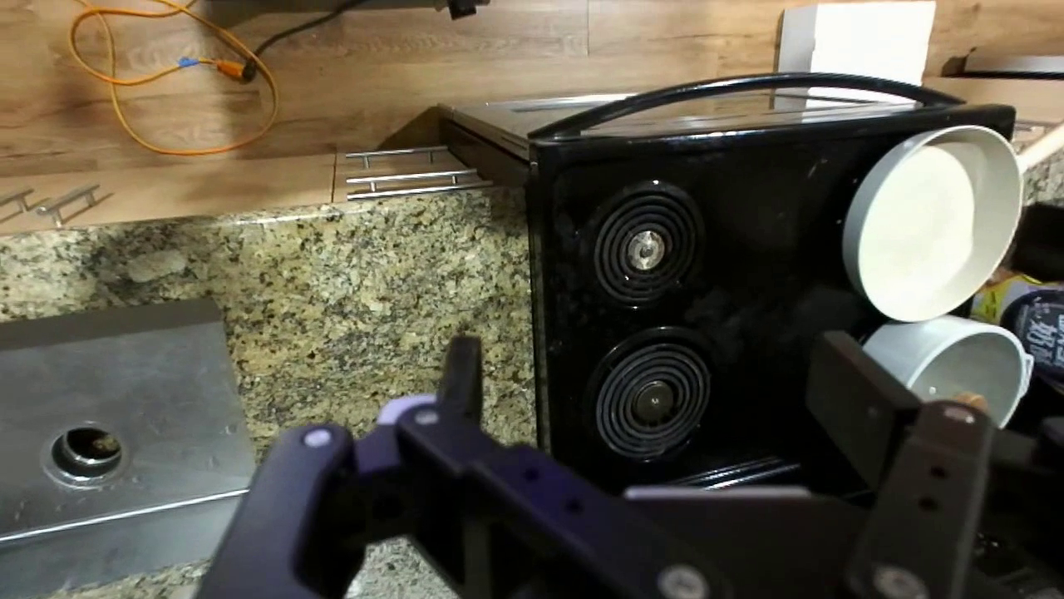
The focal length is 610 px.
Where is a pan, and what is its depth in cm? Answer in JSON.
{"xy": [923, 224], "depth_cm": 94.3}
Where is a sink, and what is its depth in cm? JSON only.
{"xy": [125, 374], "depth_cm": 90.8}
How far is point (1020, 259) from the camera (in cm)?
106.0
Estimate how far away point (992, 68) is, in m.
1.94
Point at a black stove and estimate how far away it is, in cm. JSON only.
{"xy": [747, 224], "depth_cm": 87.5}
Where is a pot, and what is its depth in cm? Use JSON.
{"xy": [957, 358], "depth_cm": 96.3}
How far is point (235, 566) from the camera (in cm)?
8.0
